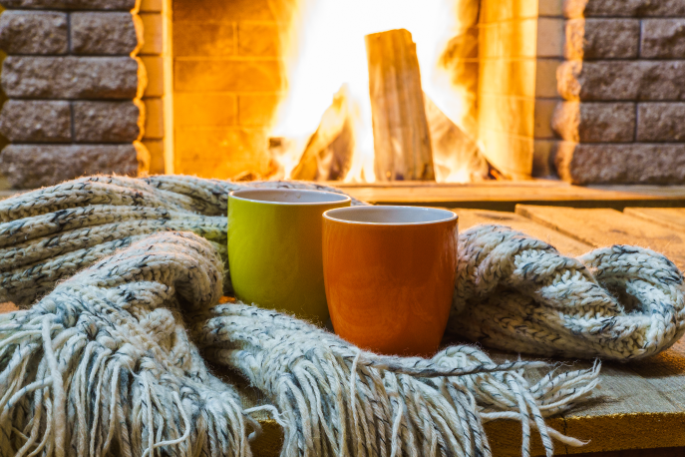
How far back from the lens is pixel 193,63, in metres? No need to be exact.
That's 2.2 m.

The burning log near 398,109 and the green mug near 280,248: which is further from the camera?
The more distant is the burning log.

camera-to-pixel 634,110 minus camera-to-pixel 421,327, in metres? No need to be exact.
Around 1.3 m, I think.

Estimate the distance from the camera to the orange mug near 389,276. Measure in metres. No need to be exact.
Depth: 0.6 m.

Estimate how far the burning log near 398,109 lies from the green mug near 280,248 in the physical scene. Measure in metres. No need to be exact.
That's roughly 1.3 m.

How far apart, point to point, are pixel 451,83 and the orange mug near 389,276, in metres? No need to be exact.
My estimate is 1.7 m.

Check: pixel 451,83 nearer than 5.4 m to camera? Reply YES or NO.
YES

